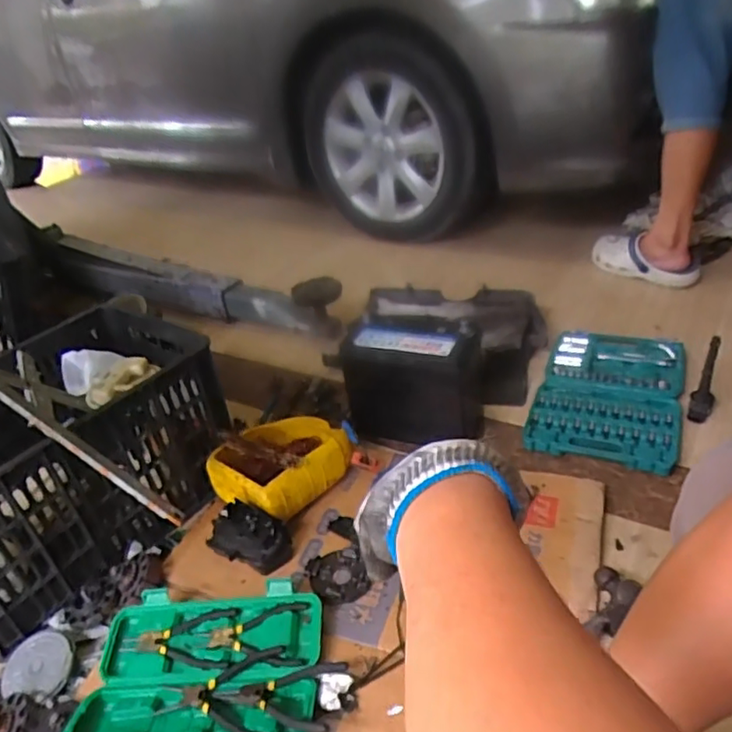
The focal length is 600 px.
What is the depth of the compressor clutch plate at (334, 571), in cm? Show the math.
Edge pixels: (310, 586), (365, 569)
Actual size ≈ 8.4 cm
Size in pixels = √((365 - 310)² + (586 - 569)²) = 58 px
Depth = focal length × actual size / size in pixels = 600 × 8.4 / 58 = 86.9 cm
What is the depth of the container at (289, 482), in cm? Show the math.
Edge pixels: (205, 464), (350, 464)
Actual size ≈ 24.6 cm
Size in pixels = 350 - 205 = 145 px
Depth = focal length × actual size / size in pixels = 600 × 24.6 / 145 = 101.8 cm
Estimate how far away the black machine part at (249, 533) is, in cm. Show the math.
Edge pixels: (213, 520), (290, 558)
Actual size ≈ 13.0 cm
Size in pixels = √((290 - 213)² + (558 - 520)²) = 86 px
Depth = focal length × actual size / size in pixels = 600 × 13.0 / 86 = 90.7 cm
